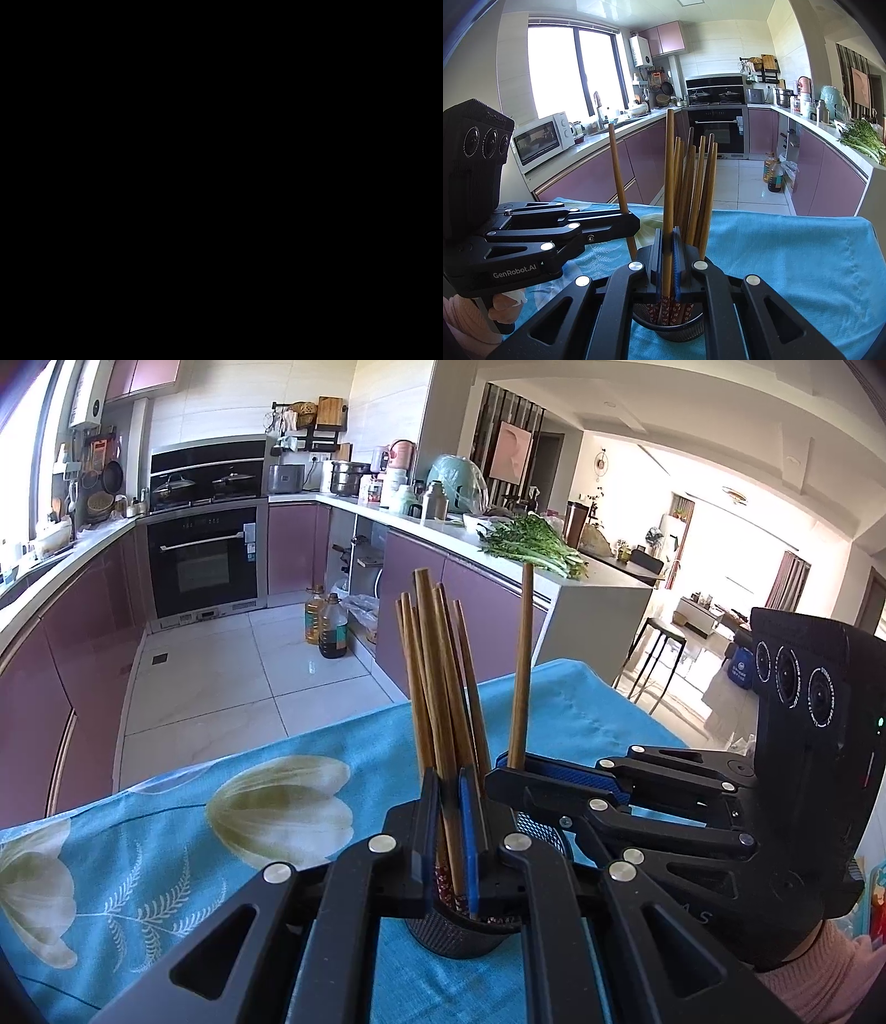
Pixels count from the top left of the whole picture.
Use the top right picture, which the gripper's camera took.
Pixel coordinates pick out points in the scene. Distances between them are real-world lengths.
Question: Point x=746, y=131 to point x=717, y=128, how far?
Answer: 40.4 centimetres

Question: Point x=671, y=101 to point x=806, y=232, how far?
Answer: 268.1 centimetres

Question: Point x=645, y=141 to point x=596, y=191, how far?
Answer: 67.3 centimetres

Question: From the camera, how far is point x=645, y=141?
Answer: 140.0 centimetres

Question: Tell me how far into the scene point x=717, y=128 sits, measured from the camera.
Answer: 210.8 centimetres

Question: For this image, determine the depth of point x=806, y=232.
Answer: 21.9 centimetres

